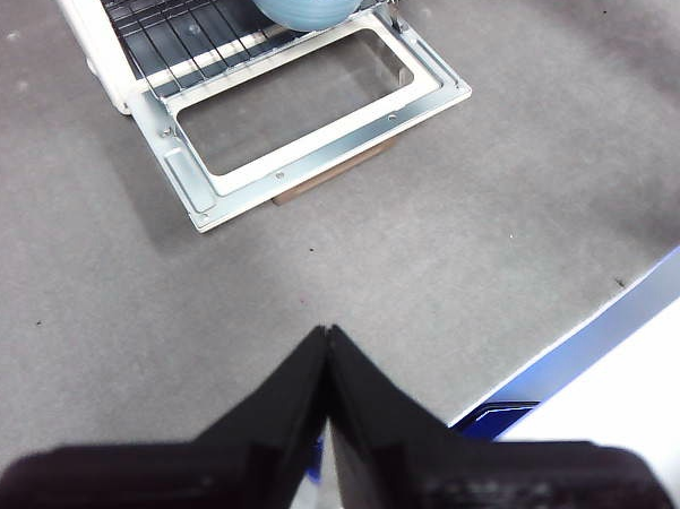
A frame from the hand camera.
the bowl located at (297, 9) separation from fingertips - 16 in.
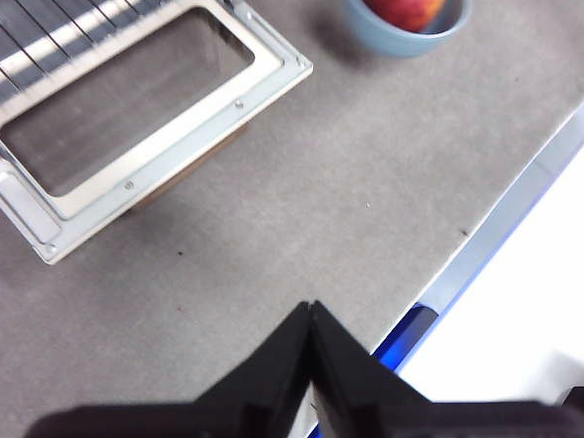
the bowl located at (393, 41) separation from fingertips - 15 in.
